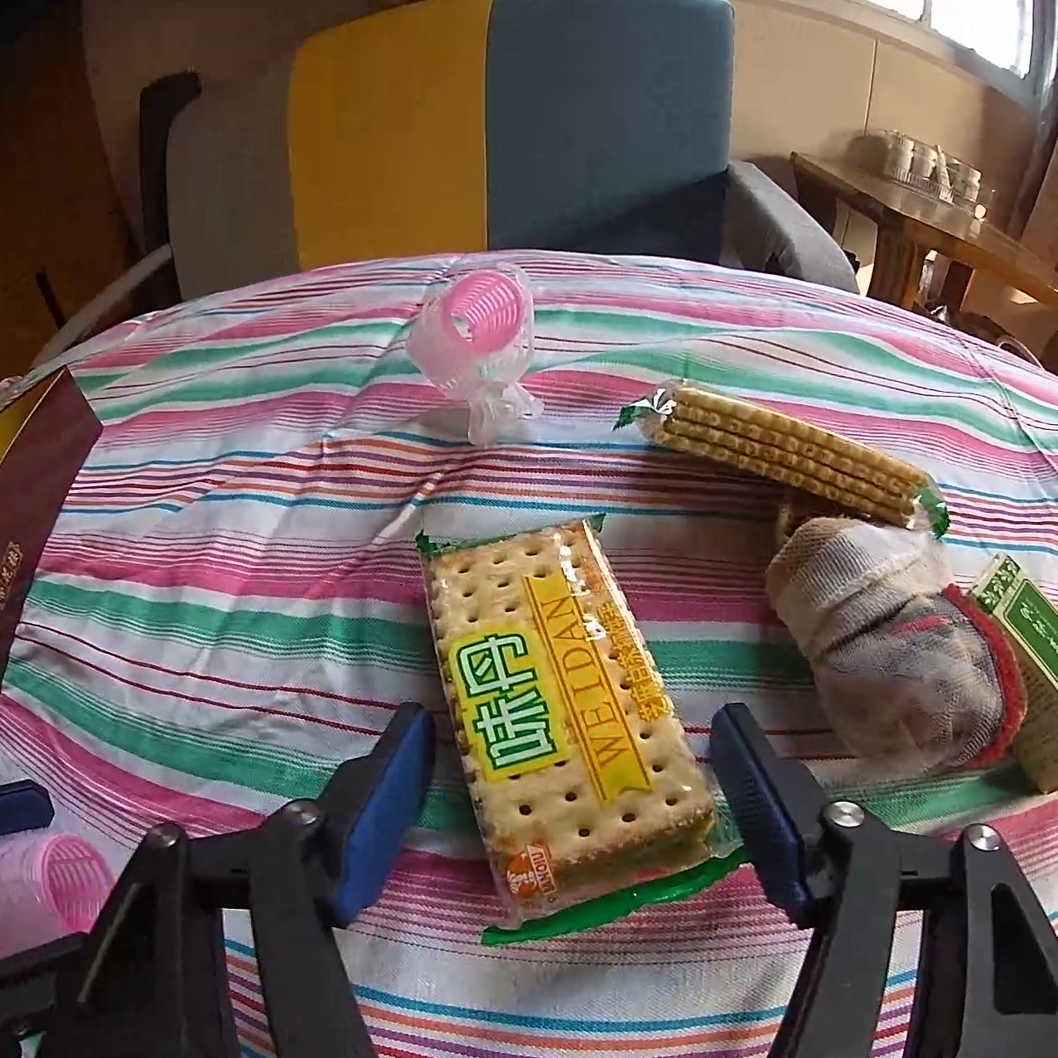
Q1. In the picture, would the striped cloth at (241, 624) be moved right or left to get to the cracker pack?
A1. Right

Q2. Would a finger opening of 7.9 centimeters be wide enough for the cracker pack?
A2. Yes

